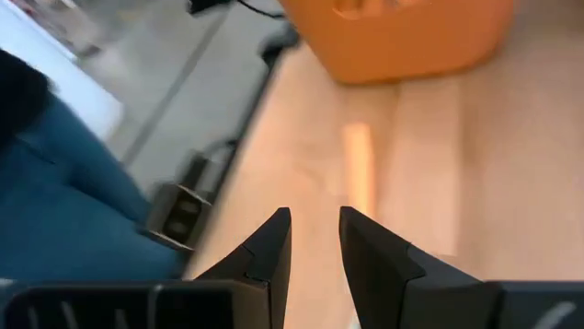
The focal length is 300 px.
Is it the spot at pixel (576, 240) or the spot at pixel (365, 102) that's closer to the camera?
spot at pixel (576, 240)
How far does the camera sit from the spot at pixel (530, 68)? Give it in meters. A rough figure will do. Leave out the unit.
0.22
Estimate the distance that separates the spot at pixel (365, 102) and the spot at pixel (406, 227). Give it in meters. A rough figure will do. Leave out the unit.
0.12
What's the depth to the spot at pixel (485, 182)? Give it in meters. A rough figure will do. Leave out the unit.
0.19
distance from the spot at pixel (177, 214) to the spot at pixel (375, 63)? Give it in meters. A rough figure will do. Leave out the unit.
0.21
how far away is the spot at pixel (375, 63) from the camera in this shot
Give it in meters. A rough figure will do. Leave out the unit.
0.25
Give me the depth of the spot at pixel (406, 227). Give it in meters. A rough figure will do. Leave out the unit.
0.19
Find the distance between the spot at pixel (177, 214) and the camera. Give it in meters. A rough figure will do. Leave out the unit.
0.25
